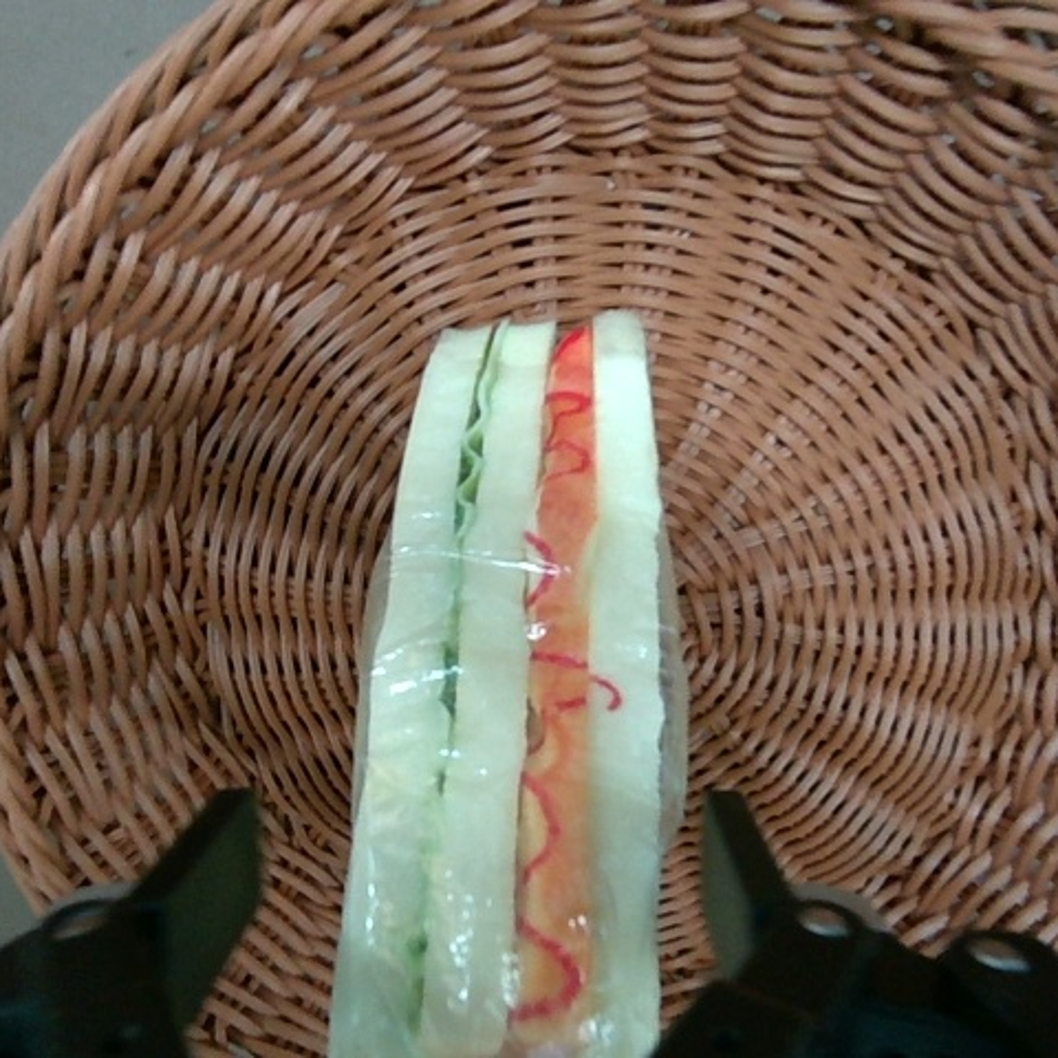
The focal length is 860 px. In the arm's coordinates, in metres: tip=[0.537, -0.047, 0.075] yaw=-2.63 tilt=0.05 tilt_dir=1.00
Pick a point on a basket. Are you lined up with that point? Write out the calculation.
Basket: pixel (898, 331)
Going straight down, the gripper lands at: (487, 814)
Offset right in the image ≈ 0.094 m
Offset up in the image ≈ 0.092 m
Image right, in the arm's axes = (cos(yaw), sin(yaw)) = (cos(-2.63), sin(-2.63)) = (-0.872, -0.490)
Image up, in the arm's axes = (-sin(yaw), cos(yaw)) = (0.490, -0.872)
Move = offset right × image right + offset up × image up = 0.094 × (-0.872, -0.490) + 0.092 × (0.490, -0.872) = (-0.037, -0.126) m
Goal = tip + move = (0.537, -0.047) + (-0.037, -0.126) = (0.500, -0.173) m
Distance to move = √((-0.037)² + (-0.126)²) = 0.131 m
Lined up (within 0.02 m)? 0.131 ≥ 0.02, so no
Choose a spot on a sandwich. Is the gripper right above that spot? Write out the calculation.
Sandwich: pixel (519, 706)
Going straight down, the gripper lands at: (487, 814)
Offset right in the image ≈ 0.008 m
Offset up in the image ≈ 0.029 m
Image right, in the arm's axes = (cos(yaw), sin(yaw)) = (cos(-2.63), sin(-2.63)) = (-0.872, -0.490)
Image up, in the arm's axes = (-sin(yaw), cos(yaw)) = (0.490, -0.872)
Move = offset right × image right + offset up × image up = 0.008 × (-0.872, -0.490) + 0.029 × (0.490, -0.872) = (0.007, -0.029) m
Goal = tip + move = (0.537, -0.047) + (0.007, -0.029) = (0.544, -0.076) m
Distance to move = √(0.007² + (-0.029)²) = 0.030 m
Lined up (within 0.02 m)? 0.030 ≥ 0.02, so no
